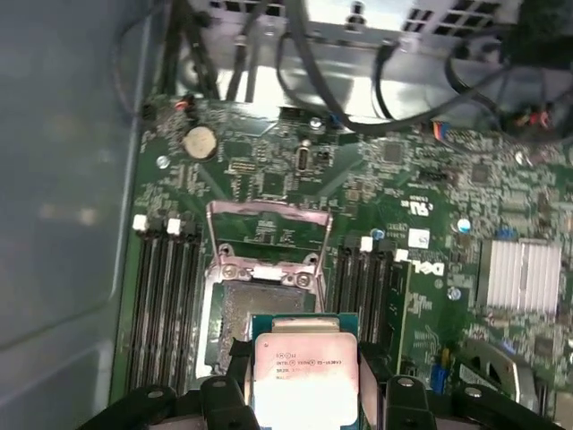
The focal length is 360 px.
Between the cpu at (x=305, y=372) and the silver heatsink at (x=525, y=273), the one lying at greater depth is the silver heatsink.
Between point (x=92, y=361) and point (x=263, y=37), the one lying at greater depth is point (x=263, y=37).
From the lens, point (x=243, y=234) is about 9.1 inches away.
